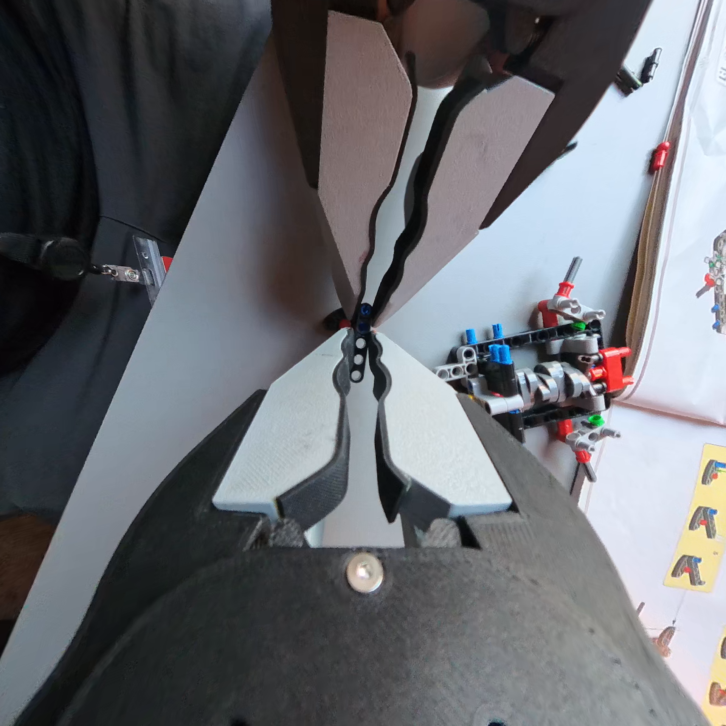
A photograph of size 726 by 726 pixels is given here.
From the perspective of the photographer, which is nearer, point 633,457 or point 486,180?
point 486,180

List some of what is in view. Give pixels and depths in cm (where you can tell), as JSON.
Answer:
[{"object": "badge clip", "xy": [133, 273], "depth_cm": 26.2}, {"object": "thin black beam", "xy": [358, 361]}]

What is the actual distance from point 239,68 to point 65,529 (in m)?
0.36

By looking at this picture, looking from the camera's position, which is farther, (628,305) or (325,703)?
(628,305)

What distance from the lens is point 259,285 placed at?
0.16 meters

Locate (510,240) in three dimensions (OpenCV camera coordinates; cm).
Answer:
(8.6, -7.1, 17.7)

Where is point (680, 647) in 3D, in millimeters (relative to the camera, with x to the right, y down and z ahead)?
(219, 197, 210)

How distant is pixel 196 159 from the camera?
275mm

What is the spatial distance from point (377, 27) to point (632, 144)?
0.636ft

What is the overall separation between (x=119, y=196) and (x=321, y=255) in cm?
21.8

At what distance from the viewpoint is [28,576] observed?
31.63 inches

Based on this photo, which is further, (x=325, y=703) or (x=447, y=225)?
(x=447, y=225)

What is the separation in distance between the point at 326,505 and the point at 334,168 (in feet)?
0.33

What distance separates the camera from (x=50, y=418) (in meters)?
0.25

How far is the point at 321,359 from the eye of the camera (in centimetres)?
11.1

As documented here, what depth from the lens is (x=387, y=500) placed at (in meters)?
0.08

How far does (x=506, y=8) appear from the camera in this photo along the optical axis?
0.243ft

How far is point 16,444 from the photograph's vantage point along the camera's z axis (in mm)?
245
